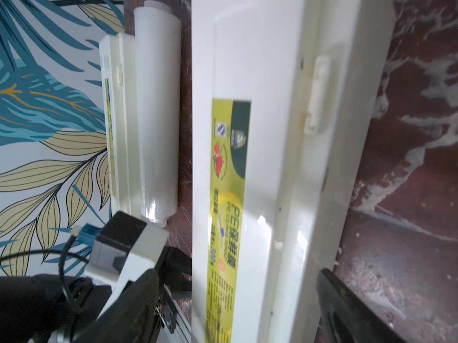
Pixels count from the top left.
The horizontal offset in the image from the tool tip to the plastic wrap roll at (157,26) is 112 mm left.
The approach depth from the fingertips to the plastic wrap roll is about 261 mm.
According to the wrist camera, the plastic wrap roll sits relative to the claw's center line at 133 mm up.
